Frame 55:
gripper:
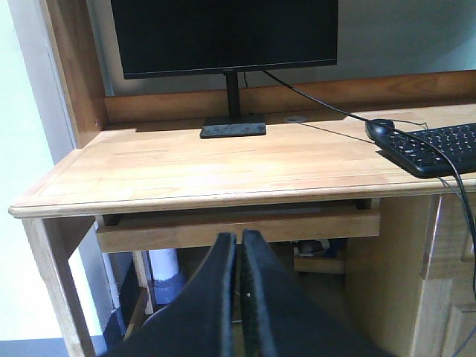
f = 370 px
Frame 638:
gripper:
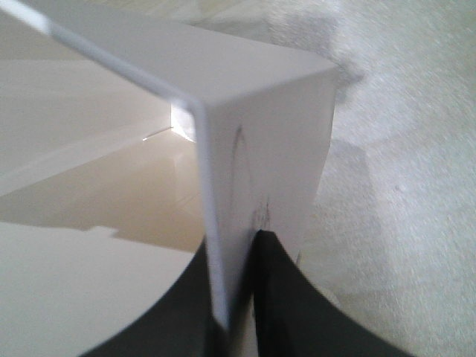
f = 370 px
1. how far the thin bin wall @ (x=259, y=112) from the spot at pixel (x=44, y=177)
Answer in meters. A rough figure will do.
Best guess: 0.35 m.
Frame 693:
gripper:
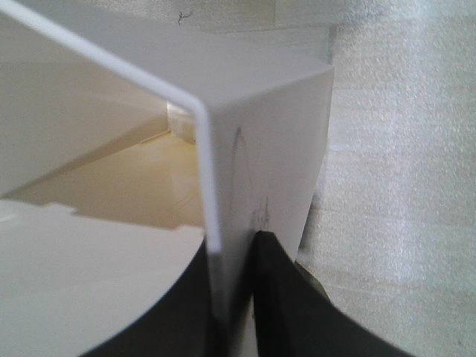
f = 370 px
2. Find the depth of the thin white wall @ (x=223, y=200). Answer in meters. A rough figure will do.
It's 0.09 m away.
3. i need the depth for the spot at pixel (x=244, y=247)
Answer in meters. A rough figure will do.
About 0.08 m from the camera.
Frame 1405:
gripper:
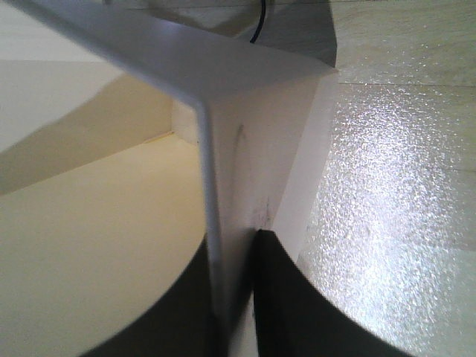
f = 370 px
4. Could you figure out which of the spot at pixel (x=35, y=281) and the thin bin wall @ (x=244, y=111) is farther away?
The spot at pixel (x=35, y=281), I'd say.
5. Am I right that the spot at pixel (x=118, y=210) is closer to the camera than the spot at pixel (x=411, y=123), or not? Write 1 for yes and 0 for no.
1
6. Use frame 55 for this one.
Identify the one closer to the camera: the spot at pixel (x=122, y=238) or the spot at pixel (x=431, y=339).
The spot at pixel (x=122, y=238) is closest.
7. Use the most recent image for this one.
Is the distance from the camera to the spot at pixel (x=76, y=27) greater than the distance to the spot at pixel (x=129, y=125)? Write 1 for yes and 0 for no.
0
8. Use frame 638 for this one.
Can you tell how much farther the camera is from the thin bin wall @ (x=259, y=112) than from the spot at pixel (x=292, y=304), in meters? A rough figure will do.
It's 0.02 m farther away.
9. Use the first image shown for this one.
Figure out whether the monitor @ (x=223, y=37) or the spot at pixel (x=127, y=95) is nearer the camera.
The monitor @ (x=223, y=37), by the look of it.
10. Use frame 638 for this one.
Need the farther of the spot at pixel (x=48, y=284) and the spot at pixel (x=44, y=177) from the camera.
I think the spot at pixel (x=44, y=177).
